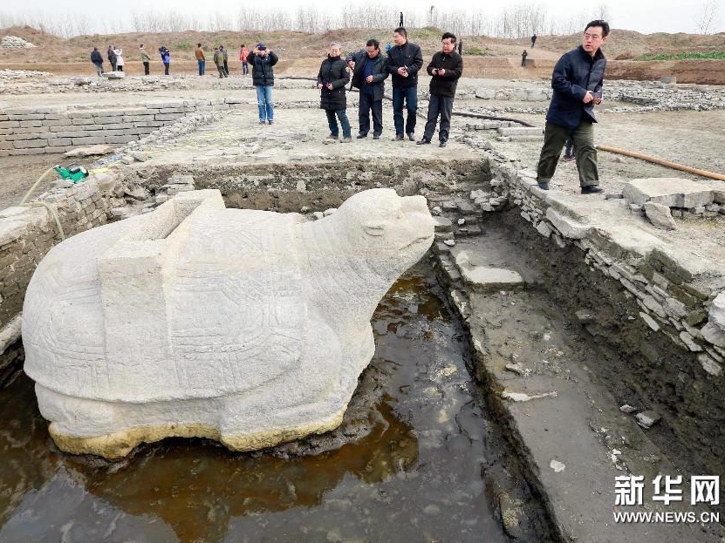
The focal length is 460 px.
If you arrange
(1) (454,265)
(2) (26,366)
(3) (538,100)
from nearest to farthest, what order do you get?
(2) (26,366) < (1) (454,265) < (3) (538,100)

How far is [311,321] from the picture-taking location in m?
3.00

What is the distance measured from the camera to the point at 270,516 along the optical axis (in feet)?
9.15

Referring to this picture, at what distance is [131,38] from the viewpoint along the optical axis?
4151 cm

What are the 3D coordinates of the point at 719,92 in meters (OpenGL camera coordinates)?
(10.71, 5.37, -14.09)

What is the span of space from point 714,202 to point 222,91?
1585cm

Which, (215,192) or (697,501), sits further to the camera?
(215,192)

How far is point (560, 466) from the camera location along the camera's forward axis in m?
2.79

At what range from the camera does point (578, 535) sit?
2403 mm

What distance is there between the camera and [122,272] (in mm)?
2687

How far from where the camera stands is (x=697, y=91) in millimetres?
14916

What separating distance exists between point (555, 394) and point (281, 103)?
39.2 ft

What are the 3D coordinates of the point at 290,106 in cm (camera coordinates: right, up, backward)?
(-203, 463, -1297)

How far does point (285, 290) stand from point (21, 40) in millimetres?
47090

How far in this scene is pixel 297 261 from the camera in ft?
9.89

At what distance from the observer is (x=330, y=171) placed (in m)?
6.77

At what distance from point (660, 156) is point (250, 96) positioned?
475 inches

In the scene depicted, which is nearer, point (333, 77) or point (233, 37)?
point (333, 77)

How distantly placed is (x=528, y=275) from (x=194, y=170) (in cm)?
483

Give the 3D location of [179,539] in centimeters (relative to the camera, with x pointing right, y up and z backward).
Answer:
(-106, -156, -267)

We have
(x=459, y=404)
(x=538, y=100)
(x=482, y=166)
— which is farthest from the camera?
(x=538, y=100)

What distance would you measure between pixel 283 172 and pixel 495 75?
18842 millimetres
